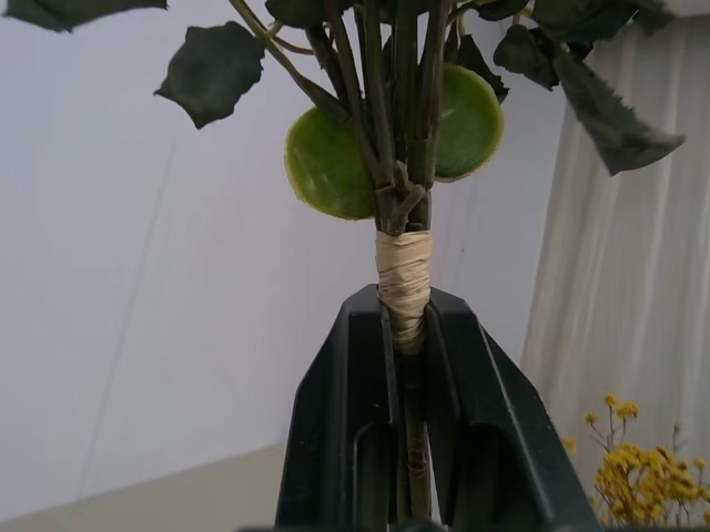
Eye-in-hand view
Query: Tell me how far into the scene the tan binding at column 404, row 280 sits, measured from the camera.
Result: 8.5 centimeters
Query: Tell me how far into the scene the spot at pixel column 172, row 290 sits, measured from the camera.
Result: 61.5 centimeters
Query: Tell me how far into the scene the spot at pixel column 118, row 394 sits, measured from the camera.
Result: 56.6 centimeters
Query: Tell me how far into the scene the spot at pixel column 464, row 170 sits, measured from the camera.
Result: 9.0 centimeters
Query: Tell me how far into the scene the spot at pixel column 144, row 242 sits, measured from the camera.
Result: 56.5 centimeters
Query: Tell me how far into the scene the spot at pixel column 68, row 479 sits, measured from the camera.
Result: 52.5 centimeters
